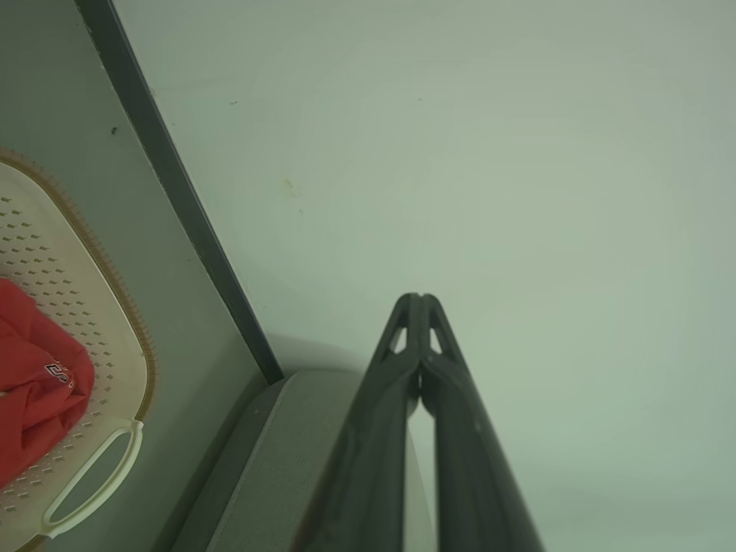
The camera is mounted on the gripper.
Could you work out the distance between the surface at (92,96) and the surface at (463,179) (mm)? 518 mm
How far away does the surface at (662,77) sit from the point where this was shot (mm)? Maybe 401 mm.
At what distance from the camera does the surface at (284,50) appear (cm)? Around 49.5 cm.
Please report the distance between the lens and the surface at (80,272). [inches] I'd say 15.2 in.
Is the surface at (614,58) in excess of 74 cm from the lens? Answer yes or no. No.
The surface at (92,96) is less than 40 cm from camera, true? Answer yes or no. No.
